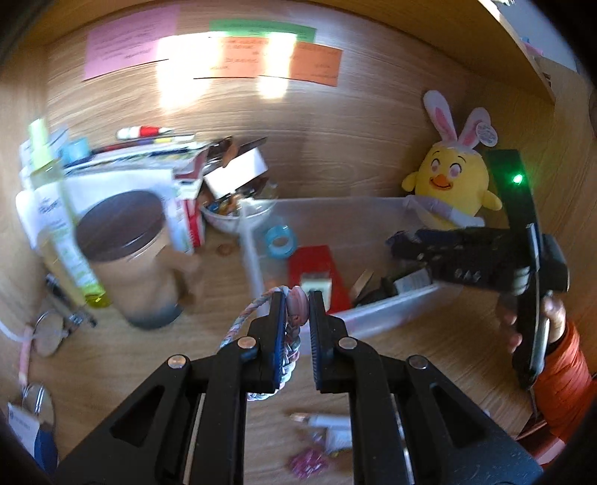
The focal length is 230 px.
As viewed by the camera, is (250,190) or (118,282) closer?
(118,282)

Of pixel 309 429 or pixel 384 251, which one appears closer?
pixel 309 429

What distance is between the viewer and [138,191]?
17.2 centimetres

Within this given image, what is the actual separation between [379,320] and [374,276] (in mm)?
102

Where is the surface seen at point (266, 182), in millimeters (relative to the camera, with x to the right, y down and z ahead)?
(-44, -83, 316)

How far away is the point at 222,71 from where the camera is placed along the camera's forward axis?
0.231m

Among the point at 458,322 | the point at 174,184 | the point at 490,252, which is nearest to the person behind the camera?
the point at 490,252

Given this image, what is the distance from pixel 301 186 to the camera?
387 millimetres

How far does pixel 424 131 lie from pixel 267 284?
41.5 cm

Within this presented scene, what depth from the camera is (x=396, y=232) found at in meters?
0.350

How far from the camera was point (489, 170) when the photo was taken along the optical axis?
32.7 cm

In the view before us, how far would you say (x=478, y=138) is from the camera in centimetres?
30.4

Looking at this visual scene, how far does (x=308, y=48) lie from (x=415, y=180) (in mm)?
324

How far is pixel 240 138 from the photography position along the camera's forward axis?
305 mm

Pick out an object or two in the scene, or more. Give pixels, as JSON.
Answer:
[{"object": "braided cord", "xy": [244, 317]}]

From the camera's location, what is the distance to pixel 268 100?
279 mm

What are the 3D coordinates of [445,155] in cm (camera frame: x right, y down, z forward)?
(26.3, -15.4, 32.8)

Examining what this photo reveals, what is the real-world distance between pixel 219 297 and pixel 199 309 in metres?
0.027
